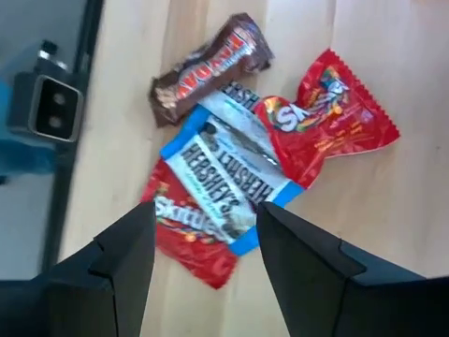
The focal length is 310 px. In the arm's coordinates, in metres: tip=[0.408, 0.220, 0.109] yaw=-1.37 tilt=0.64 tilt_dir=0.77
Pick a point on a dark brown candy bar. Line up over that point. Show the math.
Dark brown candy bar: at (236, 55)
Where the gripper would land: (259, 218)
Offset right in the picture ≈ -0.007 m
Offset up in the picture ≈ 0.106 m
Picture right, in the arm's axes = (cos(yaw), sin(yaw)) = (cos(-1.37), sin(-1.37)) = (0.199, -0.980)
Picture up, in the arm's axes = (-sin(yaw), cos(yaw)) = (0.980, 0.199)
Move = offset right × picture right + offset up × picture up = -0.007 × (0.199, -0.980) + 0.106 × (0.980, 0.199) = (0.102, 0.028) m
Target = tip + move = (0.408, 0.220) + (0.102, 0.028) = (0.510, 0.248) m
Distance to move = √(0.102² + 0.028²) = 0.106 m
Lined up already (within 0.02 m)? 0.106 ≥ 0.02, so no
